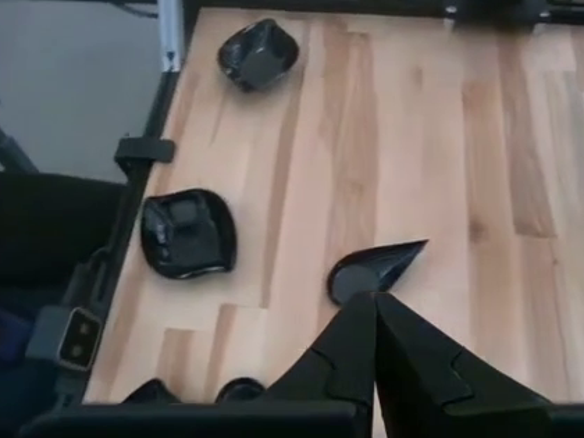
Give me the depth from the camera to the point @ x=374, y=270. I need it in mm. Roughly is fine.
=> 395 mm
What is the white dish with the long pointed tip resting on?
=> The dish with the long pointed tip is black, not white, and it rests on the wooden surface.
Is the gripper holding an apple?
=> No, there is no apple in view.
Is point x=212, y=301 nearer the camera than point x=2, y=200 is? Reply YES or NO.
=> YES
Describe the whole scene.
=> The camera looks down at a light wooden tabletop with visible plank strips. Several small, glossy black dishes of different shapes are spread across it, and dark gripper parts fill the bottom of the view. Dark framing and some equipment sit along the edges.
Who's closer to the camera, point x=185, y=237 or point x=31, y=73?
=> Point x=185, y=237
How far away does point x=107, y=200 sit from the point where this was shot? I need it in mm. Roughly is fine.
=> 472 mm
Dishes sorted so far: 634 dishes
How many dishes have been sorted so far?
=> So far, 634 dishes have been sorted.
